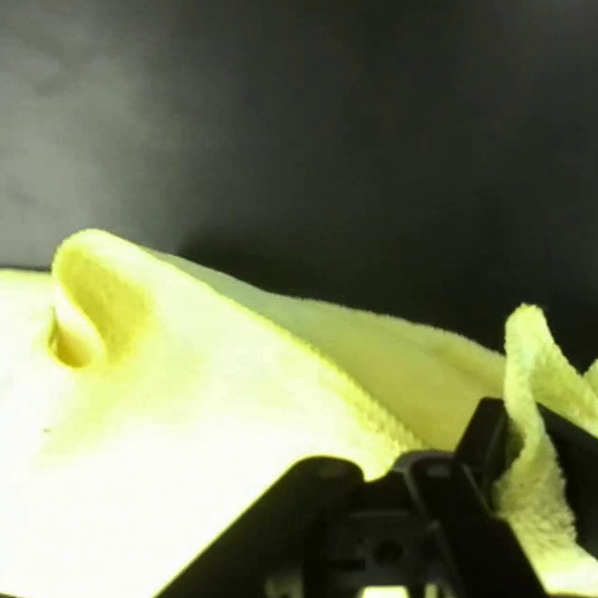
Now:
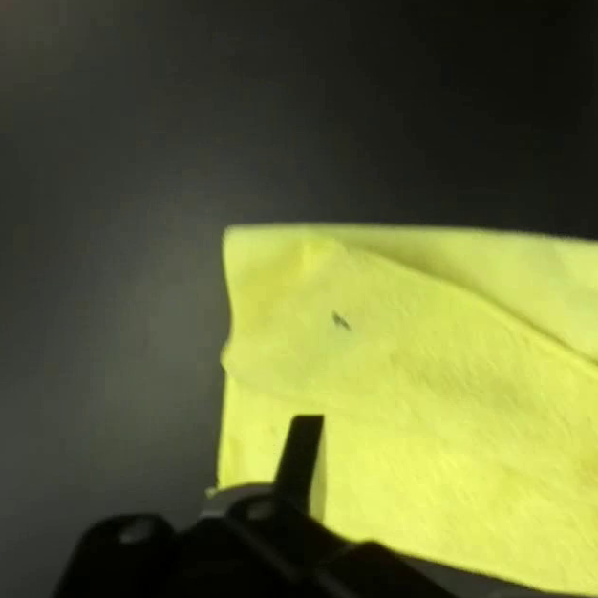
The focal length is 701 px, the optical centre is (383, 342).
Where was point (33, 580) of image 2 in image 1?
out of view
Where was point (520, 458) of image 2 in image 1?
hidden
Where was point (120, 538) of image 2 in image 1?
on the gripper
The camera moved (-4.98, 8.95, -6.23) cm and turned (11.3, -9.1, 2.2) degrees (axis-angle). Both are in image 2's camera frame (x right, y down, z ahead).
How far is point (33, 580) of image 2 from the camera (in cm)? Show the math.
Same point in image 1: out of view, so can't triangulate
Estimated depth ~ 43.0 cm
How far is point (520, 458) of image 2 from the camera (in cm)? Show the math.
Same point in image 1: hidden, so can't triangulate
Estimated depth ~ 32.2 cm
